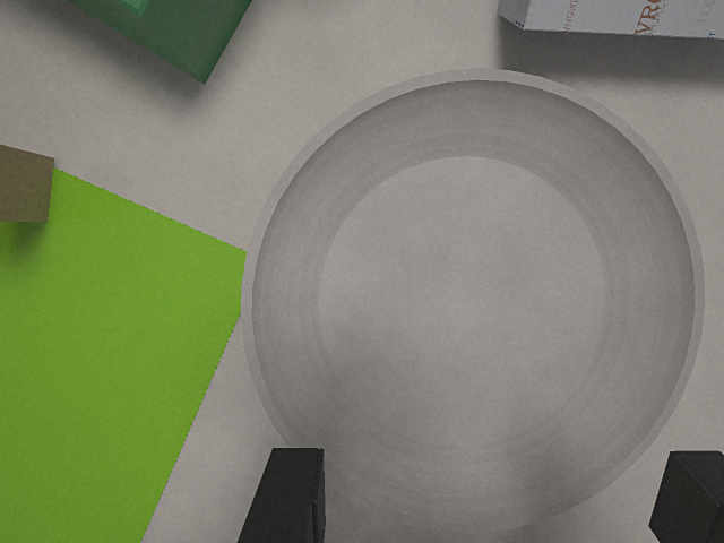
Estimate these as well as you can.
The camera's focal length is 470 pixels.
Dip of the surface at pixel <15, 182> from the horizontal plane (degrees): 90 deg
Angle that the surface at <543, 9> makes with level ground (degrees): 32 deg
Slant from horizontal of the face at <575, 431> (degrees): 34 deg
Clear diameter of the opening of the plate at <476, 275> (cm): 17 centimeters
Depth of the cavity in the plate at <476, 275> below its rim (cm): 2 centimeters
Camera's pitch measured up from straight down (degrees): 6 deg
